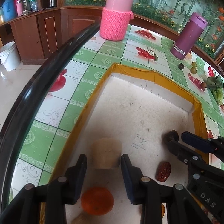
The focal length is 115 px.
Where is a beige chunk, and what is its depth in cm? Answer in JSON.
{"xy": [106, 155], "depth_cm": 11.1}
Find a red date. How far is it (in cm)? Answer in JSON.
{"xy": [163, 171], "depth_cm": 13.1}
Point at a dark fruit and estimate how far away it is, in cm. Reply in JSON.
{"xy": [171, 136], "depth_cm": 14.9}
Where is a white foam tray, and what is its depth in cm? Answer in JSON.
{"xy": [142, 114], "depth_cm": 17.3}
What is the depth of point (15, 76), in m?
1.05
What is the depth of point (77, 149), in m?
0.14
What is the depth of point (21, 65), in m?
1.12
